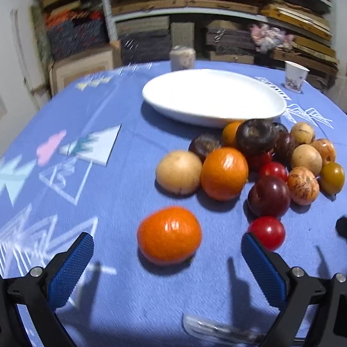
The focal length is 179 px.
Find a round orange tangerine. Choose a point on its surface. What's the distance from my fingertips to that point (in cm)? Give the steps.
Where the fingertips would meet: pixel (166, 230), depth ≈ 13.1 cm
Round orange tangerine: pixel (169, 235), depth ≈ 10.7 cm
Ahead = object depth − fingertip depth = 10.7 − 13.1 = -2.4 cm
Right of the fingertips ≈ 0.2 cm
Down from the fingertips ≈ -0.4 cm
Total distance = √(ahead² + right² + down²) = √((-2.4)² + 0.2² + (-0.4)²) = 2.4 cm
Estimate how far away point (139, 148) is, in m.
0.23
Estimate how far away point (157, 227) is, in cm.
10.9
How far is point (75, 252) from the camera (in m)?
0.08
